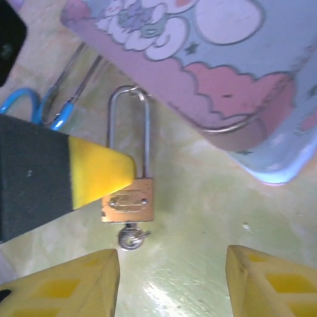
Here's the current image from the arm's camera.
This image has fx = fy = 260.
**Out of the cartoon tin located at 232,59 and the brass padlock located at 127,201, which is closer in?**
Should be the cartoon tin.

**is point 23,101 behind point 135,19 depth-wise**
yes

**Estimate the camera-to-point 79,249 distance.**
201 mm.

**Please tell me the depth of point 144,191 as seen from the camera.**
That's 148 mm.

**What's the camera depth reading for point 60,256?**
211 mm or so.

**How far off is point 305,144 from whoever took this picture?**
About 109 mm from the camera.

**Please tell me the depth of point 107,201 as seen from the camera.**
I'd estimate 143 mm.

